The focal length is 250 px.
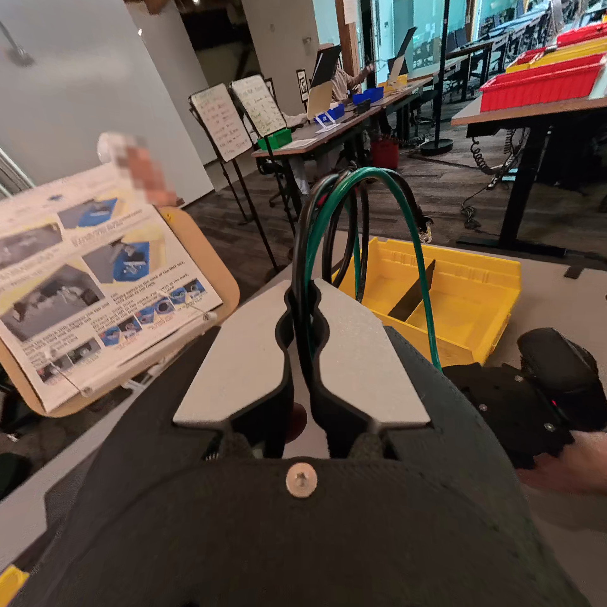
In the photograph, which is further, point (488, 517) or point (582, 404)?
point (582, 404)

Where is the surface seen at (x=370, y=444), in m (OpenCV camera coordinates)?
(0.015, 0.032, 0.058)

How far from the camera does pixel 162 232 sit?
0.448 meters

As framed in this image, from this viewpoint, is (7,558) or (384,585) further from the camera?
(7,558)

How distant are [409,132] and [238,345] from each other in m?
4.578

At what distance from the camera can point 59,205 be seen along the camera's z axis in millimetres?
457

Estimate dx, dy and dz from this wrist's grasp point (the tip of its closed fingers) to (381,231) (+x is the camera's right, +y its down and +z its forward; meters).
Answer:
(0.672, -0.610, 2.047)

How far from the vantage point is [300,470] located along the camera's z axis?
0.167 ft

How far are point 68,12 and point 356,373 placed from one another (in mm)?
5081

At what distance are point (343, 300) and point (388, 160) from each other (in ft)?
12.037

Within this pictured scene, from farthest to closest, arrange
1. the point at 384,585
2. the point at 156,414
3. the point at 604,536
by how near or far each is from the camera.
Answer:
1. the point at 604,536
2. the point at 156,414
3. the point at 384,585

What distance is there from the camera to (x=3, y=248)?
405 mm

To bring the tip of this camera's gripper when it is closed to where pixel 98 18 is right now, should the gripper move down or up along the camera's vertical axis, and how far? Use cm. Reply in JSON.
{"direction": "up", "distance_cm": 340.5}

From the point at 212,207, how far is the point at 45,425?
3.378m

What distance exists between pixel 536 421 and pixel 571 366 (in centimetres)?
8.2

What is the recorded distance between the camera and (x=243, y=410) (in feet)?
0.214

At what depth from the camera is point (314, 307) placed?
0.402 ft

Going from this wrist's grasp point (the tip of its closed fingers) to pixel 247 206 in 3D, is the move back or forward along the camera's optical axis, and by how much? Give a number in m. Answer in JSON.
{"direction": "forward", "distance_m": 3.524}

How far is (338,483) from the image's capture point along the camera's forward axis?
0.049m

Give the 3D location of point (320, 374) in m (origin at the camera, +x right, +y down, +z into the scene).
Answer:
(0.005, 0.021, 0.075)

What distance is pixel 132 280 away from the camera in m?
0.423

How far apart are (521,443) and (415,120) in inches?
193.73

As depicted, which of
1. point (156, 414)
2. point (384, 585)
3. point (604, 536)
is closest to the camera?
point (384, 585)

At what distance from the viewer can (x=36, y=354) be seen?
0.374m

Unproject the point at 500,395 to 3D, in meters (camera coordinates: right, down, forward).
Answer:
(0.172, 0.080, 0.222)

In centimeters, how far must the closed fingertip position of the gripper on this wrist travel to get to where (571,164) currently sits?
286.1

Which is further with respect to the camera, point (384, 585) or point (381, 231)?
point (381, 231)
